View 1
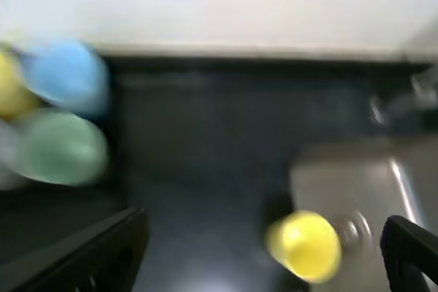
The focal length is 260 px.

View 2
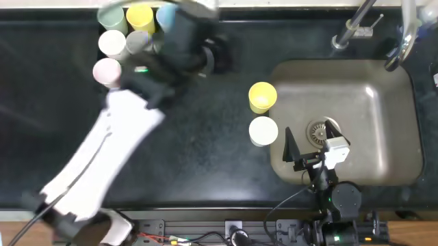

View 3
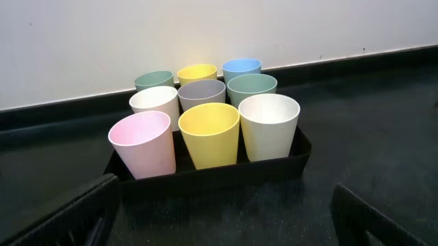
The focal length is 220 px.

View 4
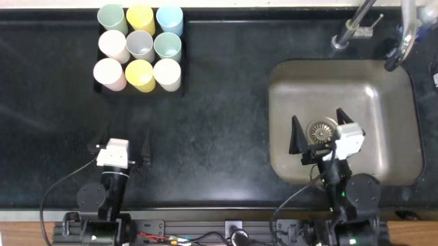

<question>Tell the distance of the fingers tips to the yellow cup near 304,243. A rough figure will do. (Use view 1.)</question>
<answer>From the fingertips, the distance to the yellow cup near 304,243 comes to 0.25 meters.</answer>
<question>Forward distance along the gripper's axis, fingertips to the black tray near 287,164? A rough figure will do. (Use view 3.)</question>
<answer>The black tray near 287,164 lies ahead of the gripper tips, along the gripper axis, by 0.15 meters.</answer>
